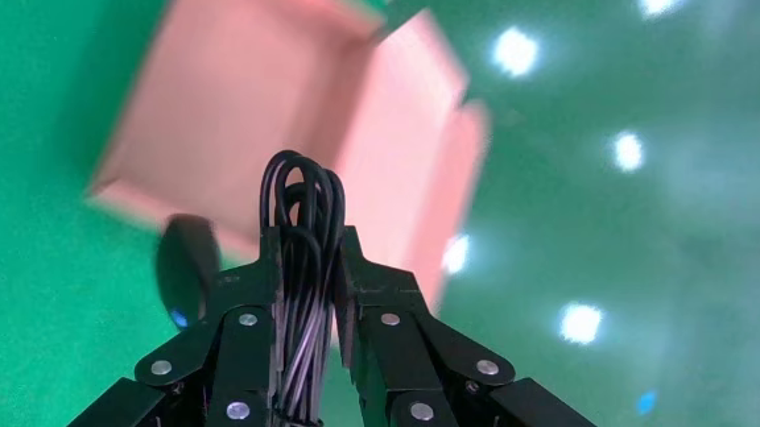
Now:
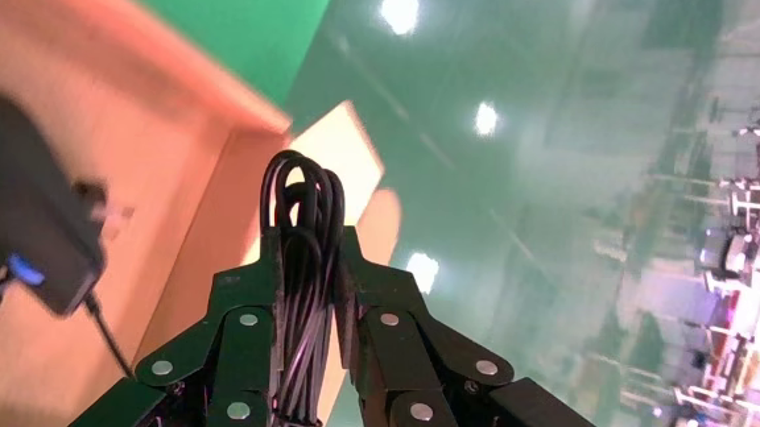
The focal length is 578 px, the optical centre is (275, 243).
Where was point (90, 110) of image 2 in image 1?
[254, 38]
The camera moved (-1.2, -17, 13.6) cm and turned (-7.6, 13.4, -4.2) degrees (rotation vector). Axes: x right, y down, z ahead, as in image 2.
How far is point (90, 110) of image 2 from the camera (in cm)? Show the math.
Same point in image 1: (254, 38)
Lens distortion: small
Corrected for the turn = (254, 38) rotated by (7.6, -13.4, 4.2) degrees = (129, -69)
Parallax in y = -69 - 110 = -179 px
Pixels from centre = -69 - 243 = -312 px
Depth = (focal length * move down - pixels from centre * move ahead) / parallax = (578 * (-17) - (-312) * 13.6) / (-179) = (-9826 - (-4243.2)) / (-179) = -5582.8 / (-179) = 31.2 cm
